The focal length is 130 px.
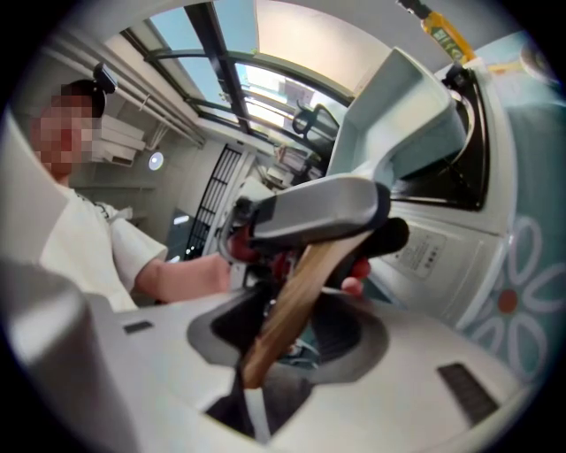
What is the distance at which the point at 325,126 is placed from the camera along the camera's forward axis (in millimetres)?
743

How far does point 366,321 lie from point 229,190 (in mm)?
5111

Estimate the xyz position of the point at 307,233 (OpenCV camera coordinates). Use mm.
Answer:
(11, 5, 69)

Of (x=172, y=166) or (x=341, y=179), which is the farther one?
(x=172, y=166)

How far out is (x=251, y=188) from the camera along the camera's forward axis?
0.13m

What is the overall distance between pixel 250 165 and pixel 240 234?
4.92m

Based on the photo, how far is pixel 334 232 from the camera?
0.201ft

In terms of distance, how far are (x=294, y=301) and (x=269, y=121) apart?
3.32 meters

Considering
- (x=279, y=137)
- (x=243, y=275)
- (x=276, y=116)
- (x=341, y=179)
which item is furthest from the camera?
(x=279, y=137)

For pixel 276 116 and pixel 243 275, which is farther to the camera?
pixel 276 116

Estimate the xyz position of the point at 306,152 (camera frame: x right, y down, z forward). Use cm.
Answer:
(50.4, -173.2, 298.7)

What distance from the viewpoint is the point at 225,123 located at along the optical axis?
326.6 cm

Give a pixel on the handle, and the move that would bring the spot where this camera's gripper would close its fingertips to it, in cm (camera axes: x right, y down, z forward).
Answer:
(296,297), offset (1.4, -0.7, -2.9)

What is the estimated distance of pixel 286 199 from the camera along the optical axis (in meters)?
0.08

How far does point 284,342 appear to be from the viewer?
7.4 centimetres

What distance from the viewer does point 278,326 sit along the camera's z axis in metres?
0.07

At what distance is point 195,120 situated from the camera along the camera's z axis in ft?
10.44
